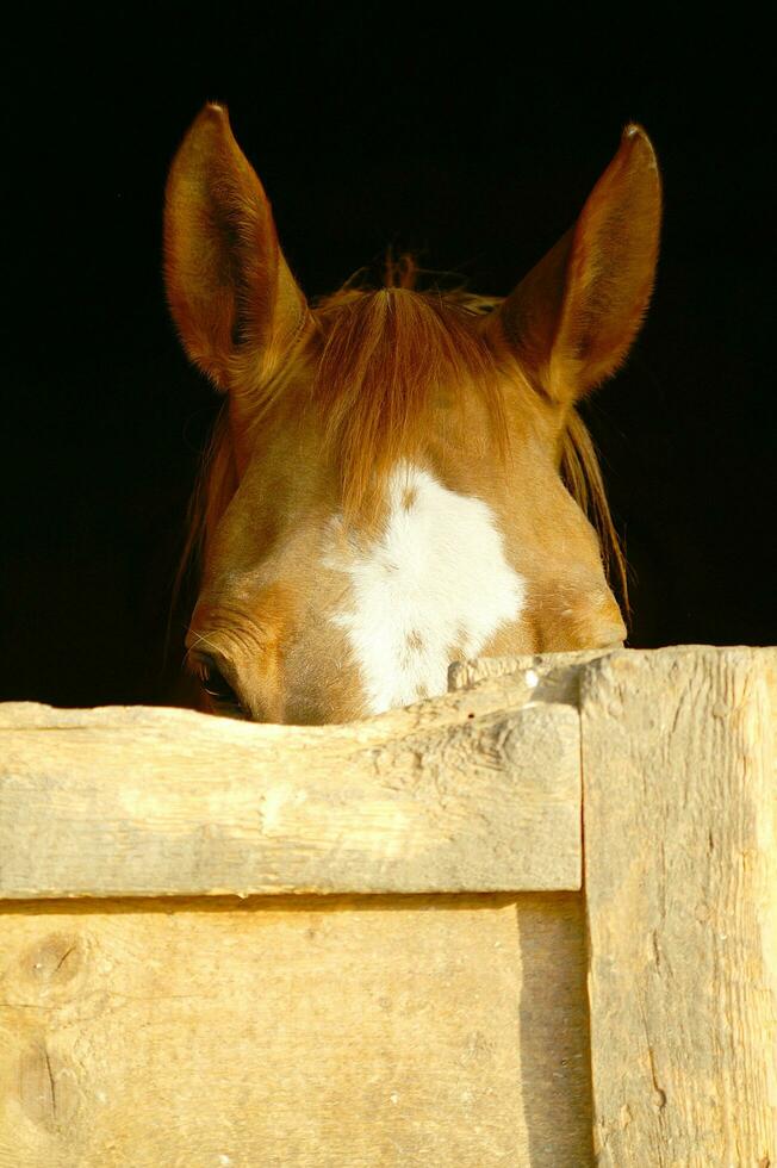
camera depth of the horse at (x=393, y=447): 99 cm
